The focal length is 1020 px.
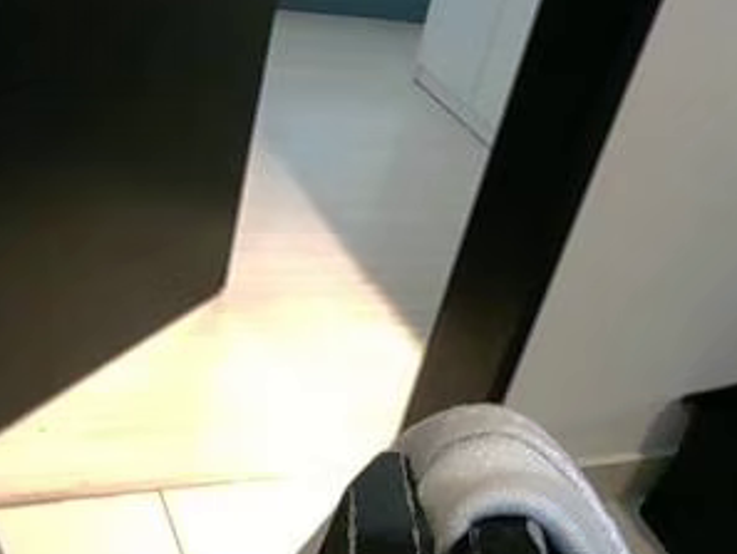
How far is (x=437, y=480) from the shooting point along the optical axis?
9.4 cm

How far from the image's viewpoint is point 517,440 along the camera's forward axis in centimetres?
9.8

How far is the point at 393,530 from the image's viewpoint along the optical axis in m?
0.09

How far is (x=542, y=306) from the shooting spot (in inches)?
46.52
